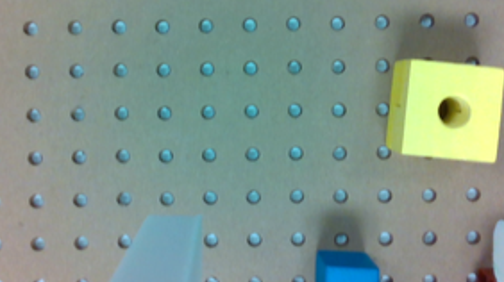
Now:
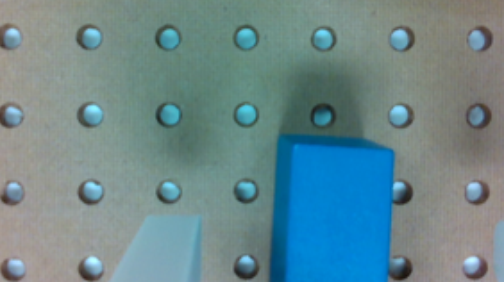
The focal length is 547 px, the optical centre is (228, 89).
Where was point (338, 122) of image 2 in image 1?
[350, 242]
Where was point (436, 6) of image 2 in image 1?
[404, 177]
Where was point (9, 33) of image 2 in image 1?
[166, 195]
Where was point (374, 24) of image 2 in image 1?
[369, 187]
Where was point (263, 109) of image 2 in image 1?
[307, 236]
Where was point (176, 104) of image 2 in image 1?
[258, 234]
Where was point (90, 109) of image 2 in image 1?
[211, 237]
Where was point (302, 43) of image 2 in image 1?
[328, 199]
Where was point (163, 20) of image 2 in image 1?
[251, 187]
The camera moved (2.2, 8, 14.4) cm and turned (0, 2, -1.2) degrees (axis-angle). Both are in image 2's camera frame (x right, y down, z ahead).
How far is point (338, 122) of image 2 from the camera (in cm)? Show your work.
Same point in image 1: (350, 242)
Lens distortion: small
Corrected for the turn = (350, 242) rotated by (0, -2, 1.2) degrees = (327, 243)
Parallax in y = 243 - 122 = 121 px
Pixels from centre = 243 - 89 = 154 px
Depth = (focal length * move down - pixels from centre * move ahead) / parallax = (547 * 8 - 154 * 14.4) / 121 = (4376 - 2217.6) / 121 = 2158.4 / 121 = 17.8 cm
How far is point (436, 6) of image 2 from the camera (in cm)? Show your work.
Same point in image 1: (404, 177)
Lens distortion: small
Corrected for the turn = (404, 177) rotated by (0, -2, 1.2) degrees = (381, 180)
Parallax in y = 180 - 6 = 174 px
Pixels from centre = 180 - 89 = 91 px
Depth = (focal length * move down - pixels from centre * move ahead) / parallax = (547 * 8 - 91 * 14.4) / 174 = (4376 - 1310.4) / 174 = 3065.6 / 174 = 17.6 cm
